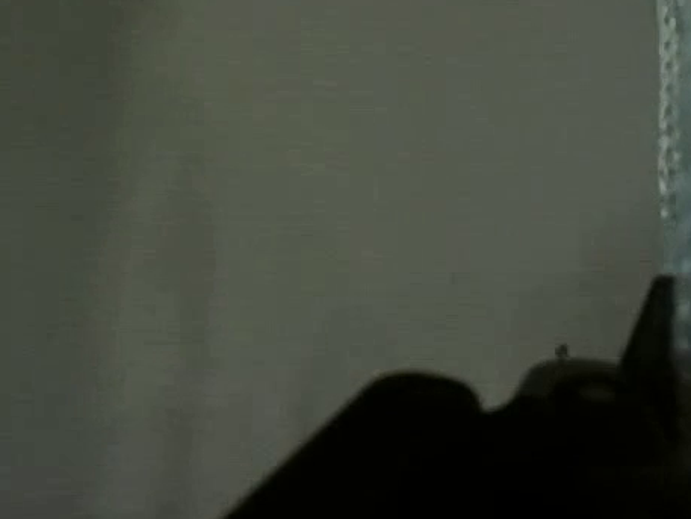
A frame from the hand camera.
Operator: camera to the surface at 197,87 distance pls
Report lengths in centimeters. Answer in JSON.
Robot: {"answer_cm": 42.3}
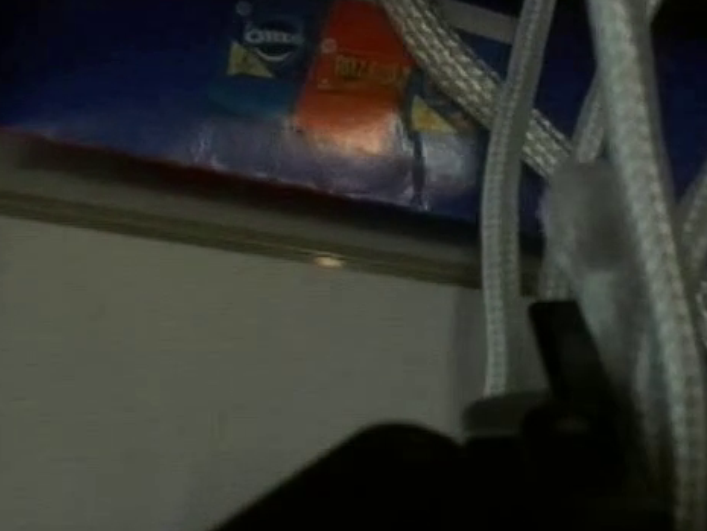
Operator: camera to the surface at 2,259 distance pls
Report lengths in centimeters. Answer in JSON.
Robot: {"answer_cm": 32.7}
